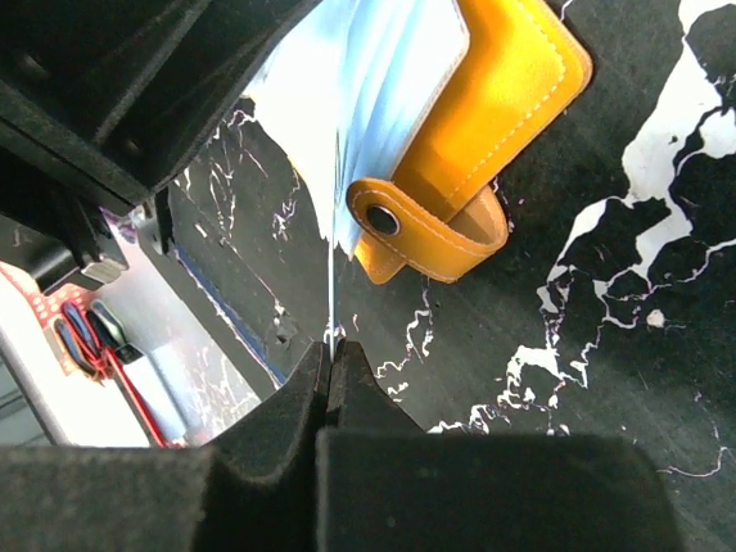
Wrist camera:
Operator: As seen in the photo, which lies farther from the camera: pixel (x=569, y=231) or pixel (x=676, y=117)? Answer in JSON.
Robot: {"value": "pixel (x=569, y=231)"}
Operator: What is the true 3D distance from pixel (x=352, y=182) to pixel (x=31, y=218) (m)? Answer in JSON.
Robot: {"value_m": 0.070}
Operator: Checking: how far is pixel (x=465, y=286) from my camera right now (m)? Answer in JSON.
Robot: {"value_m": 0.170}
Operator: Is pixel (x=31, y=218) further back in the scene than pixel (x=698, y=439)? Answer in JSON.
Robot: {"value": false}
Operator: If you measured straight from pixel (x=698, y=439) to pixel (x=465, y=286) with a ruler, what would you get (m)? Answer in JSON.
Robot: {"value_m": 0.072}
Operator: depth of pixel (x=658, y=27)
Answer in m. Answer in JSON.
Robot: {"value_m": 0.100}
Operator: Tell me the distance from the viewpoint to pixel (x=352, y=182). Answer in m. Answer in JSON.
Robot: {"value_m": 0.137}
